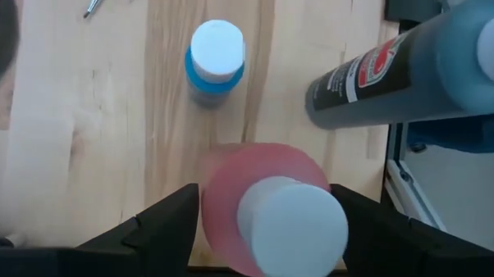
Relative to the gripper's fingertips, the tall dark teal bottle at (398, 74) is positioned 0.07 m to the right, 0.05 m up and 0.04 m forward.
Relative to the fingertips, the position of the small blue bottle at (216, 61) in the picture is higher.
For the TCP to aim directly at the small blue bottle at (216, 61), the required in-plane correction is 0.02 m to the left and 0.05 m up.
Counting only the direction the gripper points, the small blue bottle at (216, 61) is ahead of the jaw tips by 0.03 m.
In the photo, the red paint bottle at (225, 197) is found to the left of the gripper.
